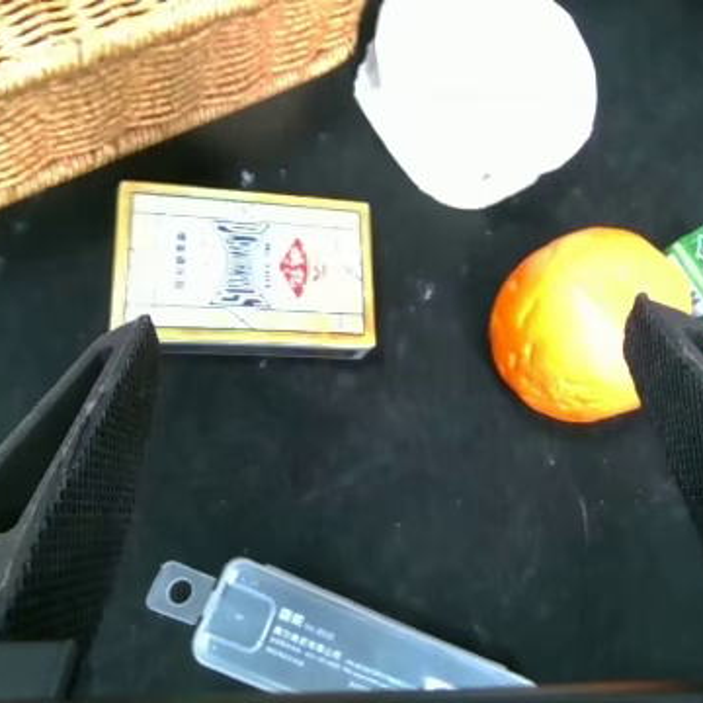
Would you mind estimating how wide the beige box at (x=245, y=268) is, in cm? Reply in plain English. The estimated width of the beige box at (x=245, y=268) is 6.3 cm.
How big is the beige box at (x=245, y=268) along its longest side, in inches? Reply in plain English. From one end to the other, the beige box at (x=245, y=268) is roughly 3.7 in.
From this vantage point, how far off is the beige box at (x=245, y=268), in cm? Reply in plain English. Along the camera's viewing axis, the beige box at (x=245, y=268) is 23.5 cm out.
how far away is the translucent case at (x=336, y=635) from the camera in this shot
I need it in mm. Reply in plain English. In camera coordinates, the translucent case at (x=336, y=635) has a depth of 213 mm.
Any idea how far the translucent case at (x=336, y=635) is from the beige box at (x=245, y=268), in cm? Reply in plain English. The beige box at (x=245, y=268) lies at a distance from the translucent case at (x=336, y=635) of about 13.4 cm.
